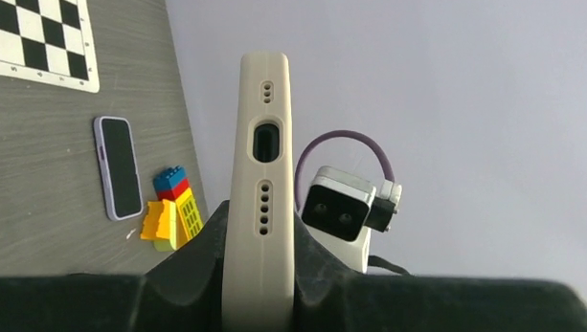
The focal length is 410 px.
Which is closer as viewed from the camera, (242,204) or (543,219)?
(242,204)

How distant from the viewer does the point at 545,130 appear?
790 millimetres

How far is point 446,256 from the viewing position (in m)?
0.856

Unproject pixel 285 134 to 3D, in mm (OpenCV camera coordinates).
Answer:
(-2, -8, 106)

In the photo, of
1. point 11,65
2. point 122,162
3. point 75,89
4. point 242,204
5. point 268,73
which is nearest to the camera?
point 242,204

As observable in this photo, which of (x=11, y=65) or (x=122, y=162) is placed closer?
(x=11, y=65)

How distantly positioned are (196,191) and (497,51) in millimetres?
643

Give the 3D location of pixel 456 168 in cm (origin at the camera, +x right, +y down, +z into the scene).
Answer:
(31.3, 0.5, 82.6)

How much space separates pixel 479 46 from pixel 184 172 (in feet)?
1.944

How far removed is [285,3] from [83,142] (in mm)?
496

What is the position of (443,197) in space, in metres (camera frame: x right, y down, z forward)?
(0.293, 0.062, 0.839)

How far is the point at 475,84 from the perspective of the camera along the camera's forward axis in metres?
0.798

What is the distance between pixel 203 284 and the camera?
7.1 cm

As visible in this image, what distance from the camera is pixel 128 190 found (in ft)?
1.983

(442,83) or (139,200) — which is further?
(442,83)

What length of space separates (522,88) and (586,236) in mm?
300

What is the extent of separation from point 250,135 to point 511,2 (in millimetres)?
826

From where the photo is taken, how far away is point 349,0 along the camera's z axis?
0.811 metres

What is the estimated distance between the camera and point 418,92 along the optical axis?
816mm

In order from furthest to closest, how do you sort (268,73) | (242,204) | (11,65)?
1. (11,65)
2. (268,73)
3. (242,204)

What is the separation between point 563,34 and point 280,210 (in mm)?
859

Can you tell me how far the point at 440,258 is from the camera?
0.858 meters

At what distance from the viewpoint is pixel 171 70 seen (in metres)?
0.829
